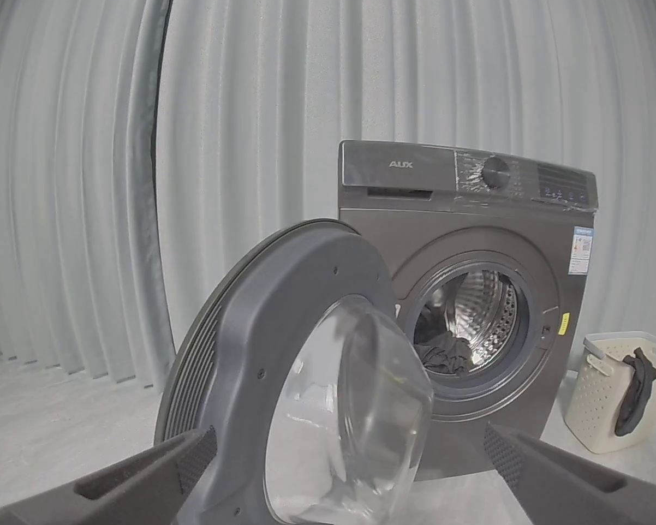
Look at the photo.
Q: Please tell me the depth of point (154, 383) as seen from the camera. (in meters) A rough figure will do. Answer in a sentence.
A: Point (154, 383) has a depth from the camera of 1.00 m.
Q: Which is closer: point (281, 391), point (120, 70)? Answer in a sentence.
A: Weighing point (281, 391) against point (120, 70) for camera distance, the nearer is point (281, 391).
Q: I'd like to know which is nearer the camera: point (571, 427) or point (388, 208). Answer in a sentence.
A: Comparing point (571, 427) and point (388, 208), the smaller distance from the camera belongs to point (388, 208).
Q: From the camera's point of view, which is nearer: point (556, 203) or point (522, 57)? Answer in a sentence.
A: Weighing point (556, 203) against point (522, 57) for camera distance, the nearer is point (556, 203).
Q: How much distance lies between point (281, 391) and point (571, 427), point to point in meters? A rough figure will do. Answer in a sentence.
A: The real-world distance between point (281, 391) and point (571, 427) is approximately 1.14 m.
